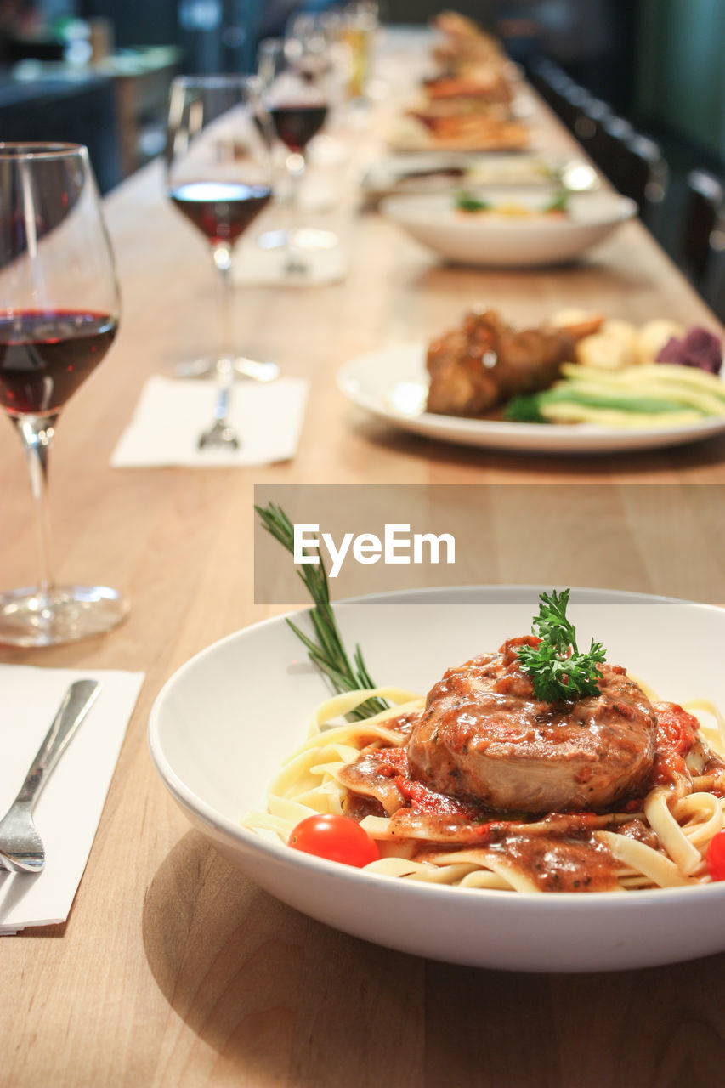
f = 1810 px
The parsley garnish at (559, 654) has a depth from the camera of 82 centimeters.
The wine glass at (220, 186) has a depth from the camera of 133 centimeters.
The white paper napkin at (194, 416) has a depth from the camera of 134 centimeters.
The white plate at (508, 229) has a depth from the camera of 177 centimeters.
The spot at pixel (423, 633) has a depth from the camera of 93 centimeters.
